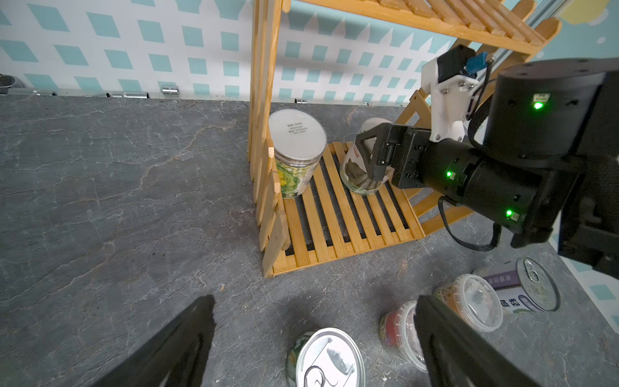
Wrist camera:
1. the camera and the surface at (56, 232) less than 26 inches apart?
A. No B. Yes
B.
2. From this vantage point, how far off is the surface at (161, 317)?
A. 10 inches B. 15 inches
A.
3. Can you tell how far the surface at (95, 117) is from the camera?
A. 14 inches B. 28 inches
A.
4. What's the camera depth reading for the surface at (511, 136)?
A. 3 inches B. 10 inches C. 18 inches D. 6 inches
D.
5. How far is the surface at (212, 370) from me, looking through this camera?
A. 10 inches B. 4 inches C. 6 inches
A.
